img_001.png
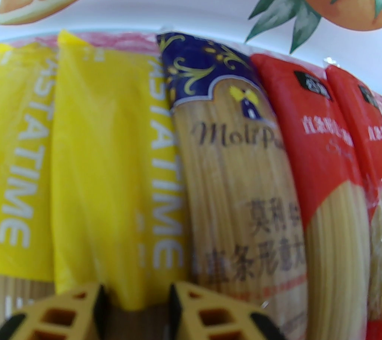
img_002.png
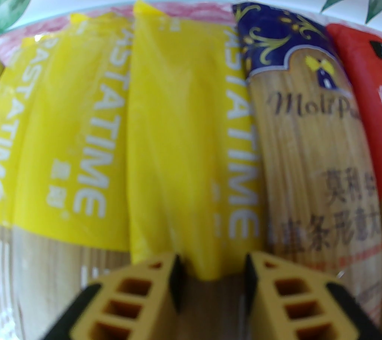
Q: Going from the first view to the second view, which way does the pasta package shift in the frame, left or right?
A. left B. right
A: B
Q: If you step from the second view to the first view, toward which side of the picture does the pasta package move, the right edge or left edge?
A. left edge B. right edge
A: A
